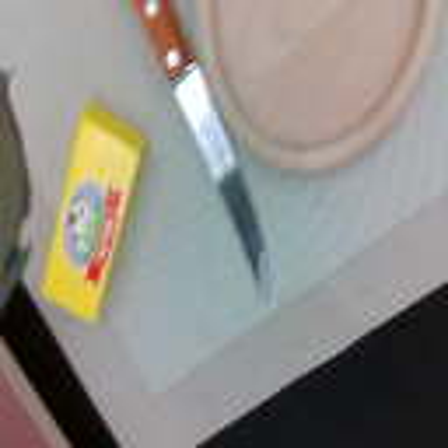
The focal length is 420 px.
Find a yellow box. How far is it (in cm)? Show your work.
Location: (106, 162)
Edges: (63, 206), (124, 221)
Size in the image = sqrt((124 - 63)^2 + (221 - 206)^2) = 63 px
Real size ≈ 3.5 cm
Distance from the camera = focal length * real size / size in the image = 420 * 3.5 / 63 = 23.3 cm
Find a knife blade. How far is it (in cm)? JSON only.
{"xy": [194, 96], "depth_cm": 24.1}
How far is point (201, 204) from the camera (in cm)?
26.7
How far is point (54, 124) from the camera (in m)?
0.258
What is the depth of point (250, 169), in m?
0.259
